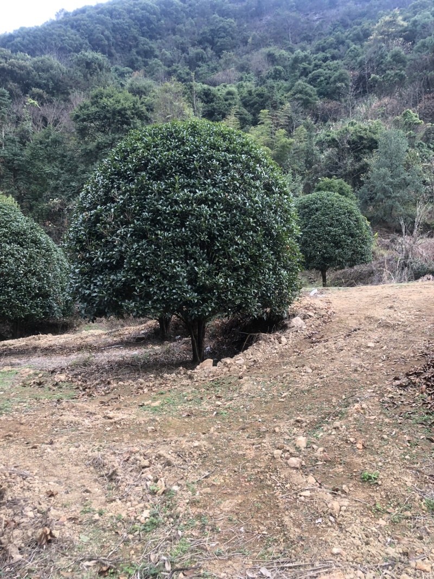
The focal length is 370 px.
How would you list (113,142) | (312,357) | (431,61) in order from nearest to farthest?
(312,357), (113,142), (431,61)

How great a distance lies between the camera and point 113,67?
1965 inches

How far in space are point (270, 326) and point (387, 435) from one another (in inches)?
149

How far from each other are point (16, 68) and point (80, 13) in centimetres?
4899

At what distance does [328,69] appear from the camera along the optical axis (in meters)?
42.6

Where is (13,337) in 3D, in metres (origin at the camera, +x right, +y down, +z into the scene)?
(-6.38, 1.50, 11.69)

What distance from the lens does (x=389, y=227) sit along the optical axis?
983 inches

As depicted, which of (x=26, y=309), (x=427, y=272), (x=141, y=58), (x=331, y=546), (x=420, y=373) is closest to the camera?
(x=331, y=546)

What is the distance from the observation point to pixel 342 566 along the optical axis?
186cm

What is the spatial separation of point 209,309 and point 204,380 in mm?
930

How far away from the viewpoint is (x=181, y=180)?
16.9 feet

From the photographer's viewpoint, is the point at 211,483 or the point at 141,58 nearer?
the point at 211,483

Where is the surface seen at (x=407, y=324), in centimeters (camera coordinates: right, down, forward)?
(254, 47, 498)

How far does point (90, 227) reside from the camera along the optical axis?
5.39 metres

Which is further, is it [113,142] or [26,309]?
[113,142]

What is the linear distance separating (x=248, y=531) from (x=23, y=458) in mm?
2012

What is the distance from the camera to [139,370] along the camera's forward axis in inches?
237

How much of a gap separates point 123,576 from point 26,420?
2712mm

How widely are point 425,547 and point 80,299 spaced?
15.9 feet

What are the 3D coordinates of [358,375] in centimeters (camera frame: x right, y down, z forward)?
(149, 91, 393)

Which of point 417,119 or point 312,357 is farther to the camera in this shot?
point 417,119

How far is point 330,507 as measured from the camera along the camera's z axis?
2.25m

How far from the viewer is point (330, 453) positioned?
9.18ft
